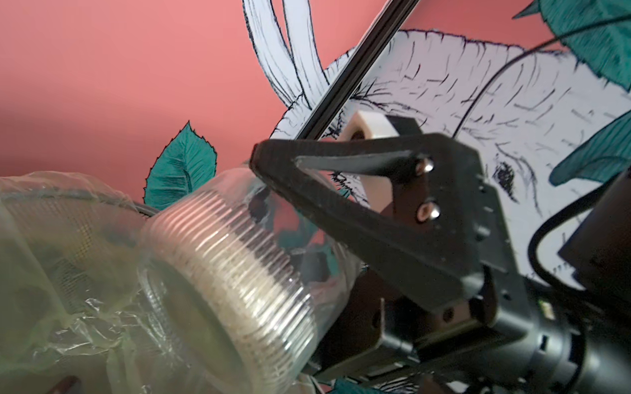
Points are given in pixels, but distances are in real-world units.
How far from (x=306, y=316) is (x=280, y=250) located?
23 mm

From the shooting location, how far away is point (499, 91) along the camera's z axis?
0.626 metres

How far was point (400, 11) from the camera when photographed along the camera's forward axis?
0.681 m

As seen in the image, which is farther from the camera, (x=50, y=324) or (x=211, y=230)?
(x=50, y=324)

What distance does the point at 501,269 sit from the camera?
0.127 metres

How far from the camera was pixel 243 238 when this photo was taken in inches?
4.21

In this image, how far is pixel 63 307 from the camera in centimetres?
24.6

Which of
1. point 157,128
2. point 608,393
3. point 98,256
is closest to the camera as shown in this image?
point 608,393

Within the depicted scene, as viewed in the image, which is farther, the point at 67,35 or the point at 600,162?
the point at 600,162

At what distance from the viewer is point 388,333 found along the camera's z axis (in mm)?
134

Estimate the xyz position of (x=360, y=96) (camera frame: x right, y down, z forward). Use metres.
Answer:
(0.084, -0.194, 0.733)

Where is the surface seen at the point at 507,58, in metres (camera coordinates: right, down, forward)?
(0.299, -0.209, 0.623)

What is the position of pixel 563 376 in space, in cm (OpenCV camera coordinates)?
(9.5, 6.7, 15.5)

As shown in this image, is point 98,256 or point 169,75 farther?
point 169,75

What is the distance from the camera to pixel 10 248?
0.188 meters

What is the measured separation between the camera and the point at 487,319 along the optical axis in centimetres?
12.5

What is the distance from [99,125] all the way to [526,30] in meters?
0.660

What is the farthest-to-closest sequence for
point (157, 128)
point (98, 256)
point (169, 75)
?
point (157, 128) > point (169, 75) > point (98, 256)

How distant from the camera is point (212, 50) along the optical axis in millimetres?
467

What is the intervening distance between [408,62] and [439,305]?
0.652 m

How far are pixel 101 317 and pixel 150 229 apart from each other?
0.768ft

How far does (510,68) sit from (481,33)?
76 mm

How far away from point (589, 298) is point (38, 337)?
36.9 cm
